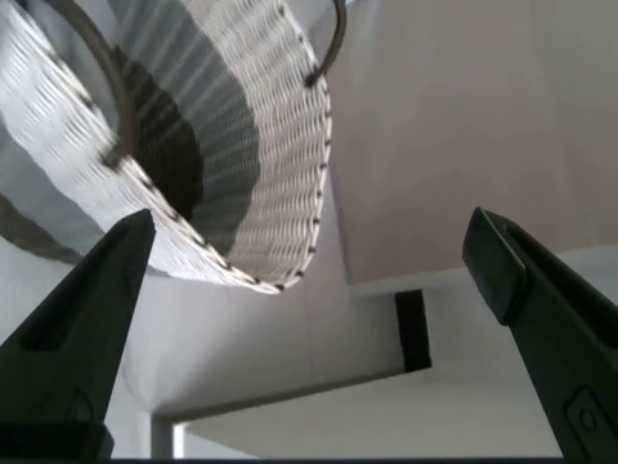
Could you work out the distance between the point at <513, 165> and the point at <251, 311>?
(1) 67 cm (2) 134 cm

1

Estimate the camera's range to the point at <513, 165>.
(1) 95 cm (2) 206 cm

1

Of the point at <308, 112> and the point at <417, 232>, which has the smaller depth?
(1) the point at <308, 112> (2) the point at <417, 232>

1

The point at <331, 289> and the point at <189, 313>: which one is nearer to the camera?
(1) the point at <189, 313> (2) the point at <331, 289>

1

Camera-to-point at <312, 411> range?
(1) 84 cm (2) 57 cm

1

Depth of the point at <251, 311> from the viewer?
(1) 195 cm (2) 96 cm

2

